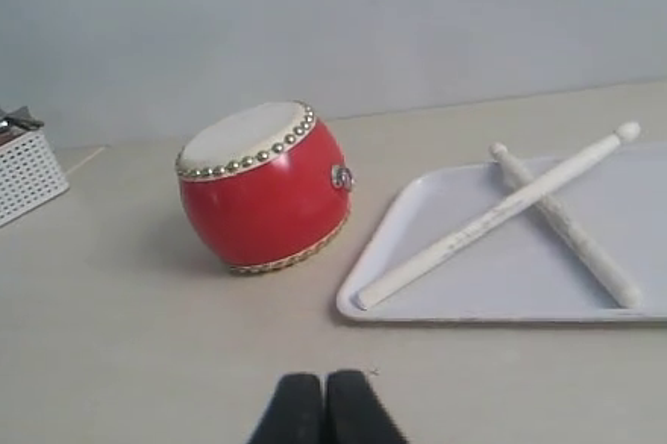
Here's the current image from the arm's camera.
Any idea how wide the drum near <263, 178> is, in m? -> 0.136
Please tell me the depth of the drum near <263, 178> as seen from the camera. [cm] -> 57.1
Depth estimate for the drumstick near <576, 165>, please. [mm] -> 526
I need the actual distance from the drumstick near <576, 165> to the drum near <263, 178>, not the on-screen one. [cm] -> 22.8
